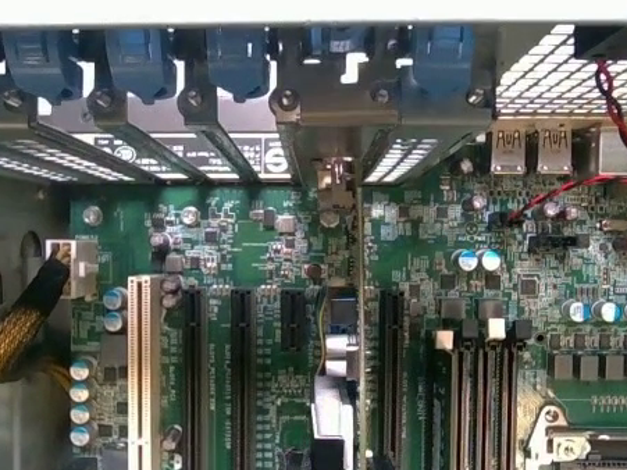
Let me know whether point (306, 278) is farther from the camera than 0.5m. no
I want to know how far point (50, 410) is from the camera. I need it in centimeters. about 22cm
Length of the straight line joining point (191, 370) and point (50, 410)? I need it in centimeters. about 6cm
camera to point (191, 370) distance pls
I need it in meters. about 0.22m
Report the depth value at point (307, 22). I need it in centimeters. about 8cm
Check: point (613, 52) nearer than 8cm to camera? no
